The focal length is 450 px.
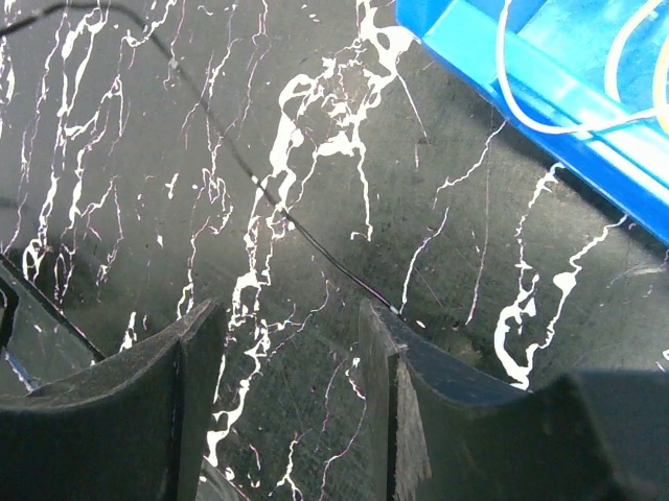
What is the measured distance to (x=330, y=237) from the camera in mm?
216

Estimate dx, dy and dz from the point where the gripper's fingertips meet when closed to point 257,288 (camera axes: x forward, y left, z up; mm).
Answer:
(89, 26, -1)

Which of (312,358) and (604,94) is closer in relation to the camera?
(604,94)

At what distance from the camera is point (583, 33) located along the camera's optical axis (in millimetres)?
162

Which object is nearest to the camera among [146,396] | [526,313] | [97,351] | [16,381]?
[146,396]

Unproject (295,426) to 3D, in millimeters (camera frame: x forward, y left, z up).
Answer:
(225, 20, -88)

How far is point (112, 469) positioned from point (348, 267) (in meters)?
0.156

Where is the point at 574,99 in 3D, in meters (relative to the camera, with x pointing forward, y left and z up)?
(0.116, -0.060, 0.038)

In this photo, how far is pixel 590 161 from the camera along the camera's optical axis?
0.124 m

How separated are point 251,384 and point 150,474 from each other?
16.7cm

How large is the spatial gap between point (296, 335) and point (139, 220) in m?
0.136

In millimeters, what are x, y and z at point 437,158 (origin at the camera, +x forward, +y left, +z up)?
(191, -43, 38)

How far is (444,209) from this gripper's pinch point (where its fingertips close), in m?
0.081

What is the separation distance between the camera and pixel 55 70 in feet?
1.096

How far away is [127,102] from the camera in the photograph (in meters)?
0.292

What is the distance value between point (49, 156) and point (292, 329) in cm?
25.5

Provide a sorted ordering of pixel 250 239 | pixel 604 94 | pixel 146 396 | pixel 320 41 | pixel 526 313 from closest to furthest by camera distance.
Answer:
pixel 146 396
pixel 604 94
pixel 526 313
pixel 320 41
pixel 250 239

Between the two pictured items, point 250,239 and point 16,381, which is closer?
point 250,239

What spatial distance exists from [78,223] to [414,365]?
30.9 centimetres

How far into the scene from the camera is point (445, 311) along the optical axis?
189 mm

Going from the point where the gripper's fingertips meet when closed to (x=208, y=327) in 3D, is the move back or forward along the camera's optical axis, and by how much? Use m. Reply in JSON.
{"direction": "back", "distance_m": 0.029}

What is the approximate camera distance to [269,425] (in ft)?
0.764

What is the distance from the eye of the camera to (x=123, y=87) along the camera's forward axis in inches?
11.56

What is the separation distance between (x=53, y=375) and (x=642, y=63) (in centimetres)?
40.5

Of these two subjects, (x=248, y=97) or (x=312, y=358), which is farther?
(x=248, y=97)

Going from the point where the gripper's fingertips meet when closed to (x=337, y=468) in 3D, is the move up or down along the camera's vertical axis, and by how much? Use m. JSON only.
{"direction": "down", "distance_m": 0.084}

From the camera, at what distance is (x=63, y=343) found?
33.4 cm
